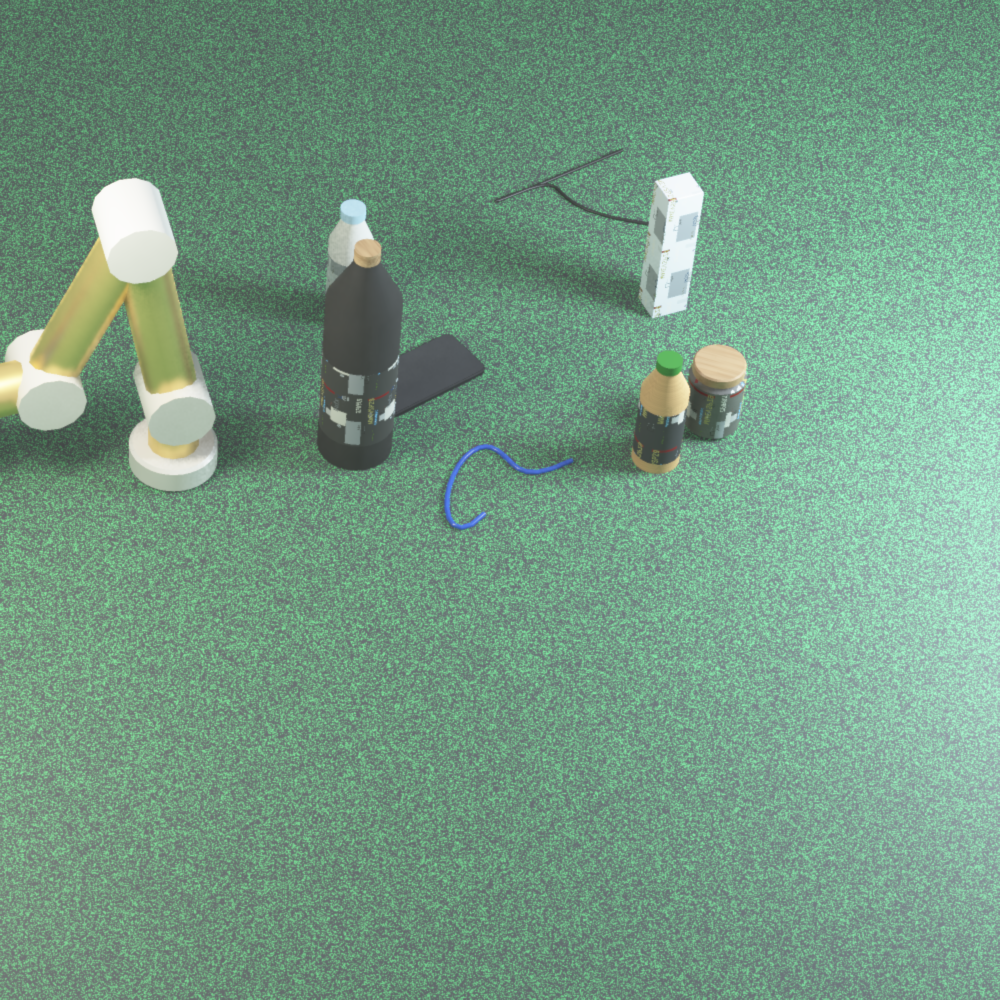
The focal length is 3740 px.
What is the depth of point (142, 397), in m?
4.241
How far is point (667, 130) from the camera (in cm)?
480.6
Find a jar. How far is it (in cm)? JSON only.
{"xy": [716, 391], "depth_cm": 436.6}
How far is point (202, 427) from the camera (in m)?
4.246
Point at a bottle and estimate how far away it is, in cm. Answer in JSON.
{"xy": [360, 363], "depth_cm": 422.1}
